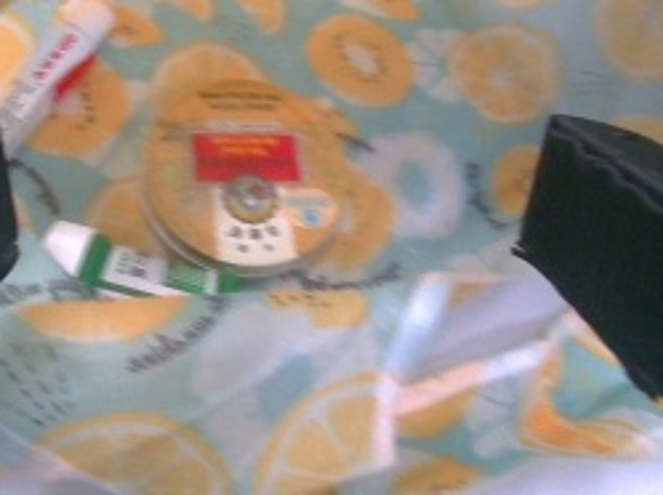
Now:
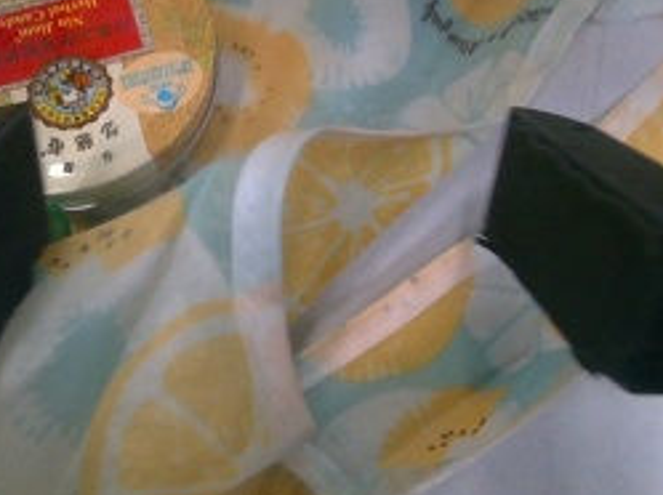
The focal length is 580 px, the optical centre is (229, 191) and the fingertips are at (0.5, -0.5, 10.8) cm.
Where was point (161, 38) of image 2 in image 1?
[314, 179]
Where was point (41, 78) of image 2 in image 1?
[234, 184]
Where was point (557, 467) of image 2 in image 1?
out of view
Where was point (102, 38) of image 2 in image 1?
[276, 167]
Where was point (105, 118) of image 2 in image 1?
[271, 222]
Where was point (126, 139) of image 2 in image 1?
[281, 240]
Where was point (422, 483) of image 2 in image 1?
out of view
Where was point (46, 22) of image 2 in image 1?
[242, 147]
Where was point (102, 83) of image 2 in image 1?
[273, 199]
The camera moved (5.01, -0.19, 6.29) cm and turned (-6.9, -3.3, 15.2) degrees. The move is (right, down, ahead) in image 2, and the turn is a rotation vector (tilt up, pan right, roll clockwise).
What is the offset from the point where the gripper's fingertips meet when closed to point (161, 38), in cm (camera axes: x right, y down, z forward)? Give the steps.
Same point in image 1: (314, 179)
Lens distortion: small
Corrected for the turn = (314, 179) rotated by (6.9, 3.3, -15.2) degrees = (334, 82)
Shift in x = 334 − 161 = 173 px
Pixels from centre = 334 − 229 = 105 px
Depth = (focal length × move right − pixels from centre × move ahead) ÷ shift = (580 × 5.01 − 105 × 6.29) ÷ 173 = (2905.8 − 660.45) ÷ 173 = 2245.35 ÷ 173 = 13.0 cm
Right of the camera = (x − centre x) × depth ÷ focal length = (161 − 229) × 13.0 ÷ 580 = -1.5 cm
Down from the camera = (y − centre y) × depth ÷ focal length = (38 − 191) × 13.0 ÷ 580 = -3.4 cm
From the fingertips = (right, down, depth) − fingertips = (-1.5, -3.4, 13.0) − (0.5, -0.5, 10.8) = (-2.0, -2.9, 2.2) cm
Would closing now pinch that exact spot? no
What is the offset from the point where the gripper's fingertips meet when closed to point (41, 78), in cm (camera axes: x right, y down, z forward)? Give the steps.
Same point in image 1: (234, 184)
Lens distortion: small
Corrected for the turn = (234, 184) rotated by (6.9, 3.3, -15.2) degrees = (256, 109)
Shift in x = 256 − 41 = 215 px
Pixels from centre = 256 − 229 = 27 px
Depth = (focal length × move right − pixels from centre × move ahead) ÷ shift = (580 × 5.01 − 27 × 6.29) ÷ 215 = (2905.8 − 169.83) ÷ 215 = 2735.97 ÷ 215 = 12.7 cm
Right of the camera = (x − centre x) × depth ÷ focal length = (41 − 229) × 12.7 ÷ 580 = -4.1 cm
Down from the camera = (y − centre y) × depth ÷ focal length = (78 − 191) × 12.7 ÷ 580 = -2.5 cm
From the fingertips = (right, down, depth) − fingertips = (-4.1, -2.5, 12.7) − (0.5, -0.5, 10.8) = (-4.6, -2.0, 1.9) cm
Would closing now pinch that exact spot? no
